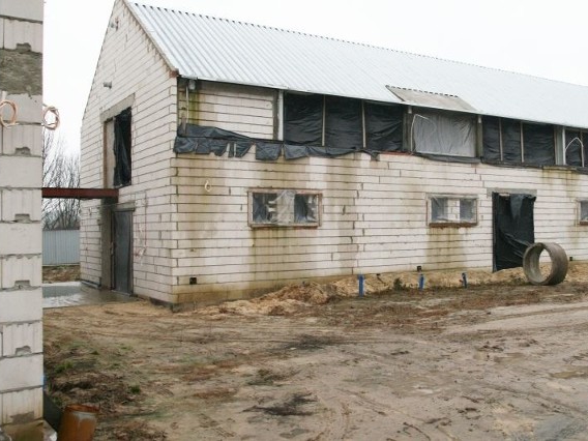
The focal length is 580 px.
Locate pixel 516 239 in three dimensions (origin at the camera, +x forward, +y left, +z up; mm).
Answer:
(18412, -7077, -610)

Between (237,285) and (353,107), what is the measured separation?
585cm

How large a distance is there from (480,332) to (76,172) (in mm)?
50192

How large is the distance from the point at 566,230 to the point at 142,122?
14457 mm

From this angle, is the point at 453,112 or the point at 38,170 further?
the point at 453,112

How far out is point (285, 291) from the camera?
1395 cm

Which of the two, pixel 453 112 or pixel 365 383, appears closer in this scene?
pixel 365 383

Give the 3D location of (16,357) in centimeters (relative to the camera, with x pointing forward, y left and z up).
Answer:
(470, 223, -110)

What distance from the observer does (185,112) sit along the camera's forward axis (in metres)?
13.3

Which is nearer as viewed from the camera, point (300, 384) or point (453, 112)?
point (300, 384)

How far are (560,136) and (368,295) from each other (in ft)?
33.0

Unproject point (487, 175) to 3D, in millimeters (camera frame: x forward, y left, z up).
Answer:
(18073, -6034, 1408)

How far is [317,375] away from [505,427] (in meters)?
2.60

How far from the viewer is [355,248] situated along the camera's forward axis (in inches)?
608

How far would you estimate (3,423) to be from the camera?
15.2ft

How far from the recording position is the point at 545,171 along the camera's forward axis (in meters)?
19.4

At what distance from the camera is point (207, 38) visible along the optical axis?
15.9 metres

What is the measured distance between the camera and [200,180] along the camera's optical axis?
13.3 metres

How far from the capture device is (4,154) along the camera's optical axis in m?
4.72

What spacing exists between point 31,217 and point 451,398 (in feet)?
15.0

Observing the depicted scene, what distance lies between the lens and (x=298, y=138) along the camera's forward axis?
48.9 feet

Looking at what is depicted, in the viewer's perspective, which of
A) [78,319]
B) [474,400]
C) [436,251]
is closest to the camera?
[474,400]

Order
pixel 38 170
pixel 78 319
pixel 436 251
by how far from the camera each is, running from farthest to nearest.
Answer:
pixel 436 251 → pixel 78 319 → pixel 38 170
